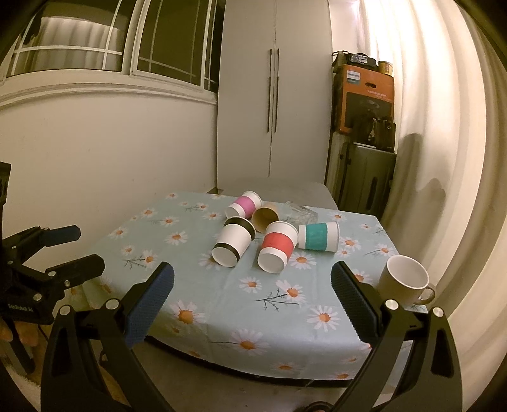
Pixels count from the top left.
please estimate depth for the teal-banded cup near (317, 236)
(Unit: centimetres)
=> 40.2 centimetres
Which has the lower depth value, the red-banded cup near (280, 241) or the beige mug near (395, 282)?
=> the beige mug
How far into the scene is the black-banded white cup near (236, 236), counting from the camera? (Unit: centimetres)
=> 38.1 centimetres
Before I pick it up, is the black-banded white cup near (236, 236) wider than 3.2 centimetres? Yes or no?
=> yes
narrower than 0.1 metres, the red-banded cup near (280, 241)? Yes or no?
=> yes
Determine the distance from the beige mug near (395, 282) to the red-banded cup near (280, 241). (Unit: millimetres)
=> 228 millimetres
